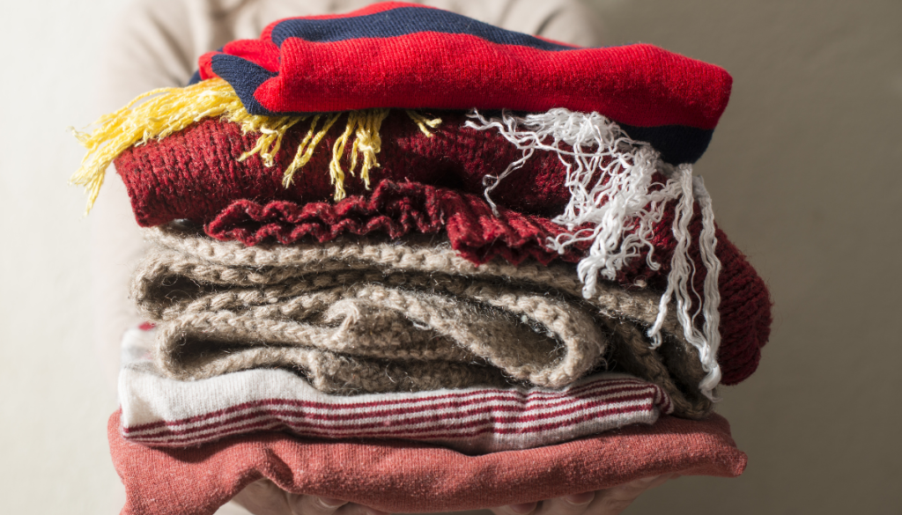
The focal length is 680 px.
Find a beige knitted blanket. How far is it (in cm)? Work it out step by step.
Pixel: (398, 320)
Endpoints: (132, 292), (696, 356)
Size in the image = √((696 - 132)² + (356 - 292)²) = 568 px
Actual size ≈ 33.4 cm
Distance = focal length · actual size / size in the image = 680 · 33.4 / 568 = 40.0 cm
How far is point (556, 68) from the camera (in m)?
0.40
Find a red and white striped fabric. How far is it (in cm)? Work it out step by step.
Pixel: (372, 415)
Endpoints: (123, 406), (669, 410)
Size in the image = √((669 - 123)² + (410 - 406)²) = 546 px
Actual size ≈ 31.9 cm
Distance = focal length · actual size / size in the image = 680 · 31.9 / 546 = 39.7 cm
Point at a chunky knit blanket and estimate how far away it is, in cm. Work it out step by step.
Pixel: (423, 207)
Endpoints: (125, 152), (757, 274)
Size in the image = √((757 - 125)² + (274 - 152)²) = 644 px
Actual size ≈ 36.7 cm
Distance = focal length · actual size / size in the image = 680 · 36.7 / 644 = 38.8 cm
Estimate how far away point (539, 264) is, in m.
0.39
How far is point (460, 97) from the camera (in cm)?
39.1
